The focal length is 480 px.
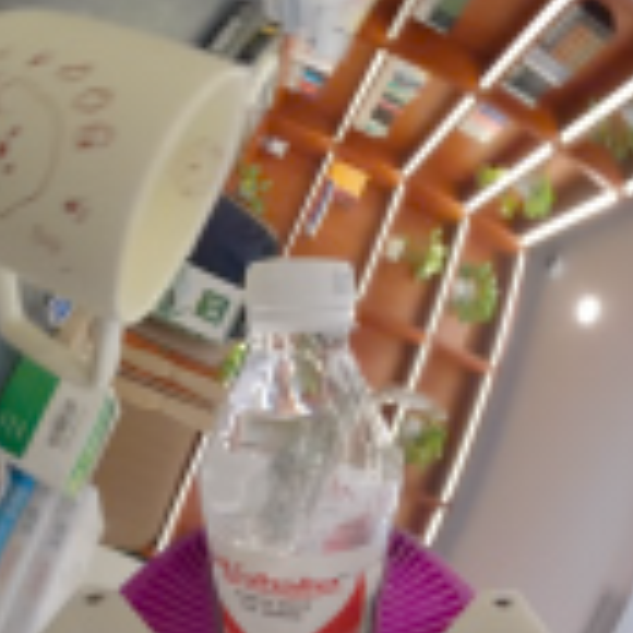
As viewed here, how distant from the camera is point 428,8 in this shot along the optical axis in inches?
58.91

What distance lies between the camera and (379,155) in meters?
2.61

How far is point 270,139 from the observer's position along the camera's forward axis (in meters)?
2.53

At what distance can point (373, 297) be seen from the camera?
2532 mm

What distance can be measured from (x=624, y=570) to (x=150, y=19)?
1909mm

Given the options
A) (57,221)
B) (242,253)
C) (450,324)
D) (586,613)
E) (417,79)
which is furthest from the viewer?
(450,324)

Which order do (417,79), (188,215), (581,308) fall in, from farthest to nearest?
(581,308) > (417,79) > (188,215)

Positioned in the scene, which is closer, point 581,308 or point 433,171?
point 581,308

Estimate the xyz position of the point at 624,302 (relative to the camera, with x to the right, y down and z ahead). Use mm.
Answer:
(1435, -75, 1880)

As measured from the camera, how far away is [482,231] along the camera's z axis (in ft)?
8.64

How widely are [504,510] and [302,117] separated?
2337mm

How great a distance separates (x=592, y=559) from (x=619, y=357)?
34.58 inches

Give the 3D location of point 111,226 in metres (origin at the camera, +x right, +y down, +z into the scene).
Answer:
(-0.046, -0.021, 0.100)

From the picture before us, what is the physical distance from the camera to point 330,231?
8.389 feet

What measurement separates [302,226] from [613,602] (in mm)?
2279

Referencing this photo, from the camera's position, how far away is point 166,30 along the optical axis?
11.43 inches

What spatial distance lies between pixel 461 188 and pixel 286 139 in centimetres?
105.3

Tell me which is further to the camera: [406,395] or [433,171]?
[433,171]

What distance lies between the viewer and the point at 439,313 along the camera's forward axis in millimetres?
2457

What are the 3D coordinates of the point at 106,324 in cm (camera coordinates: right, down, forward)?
(-7.3, 0.2, 15.4)

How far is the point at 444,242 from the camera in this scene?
2680 mm

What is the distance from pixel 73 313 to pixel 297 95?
235.9cm

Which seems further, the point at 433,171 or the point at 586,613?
the point at 433,171
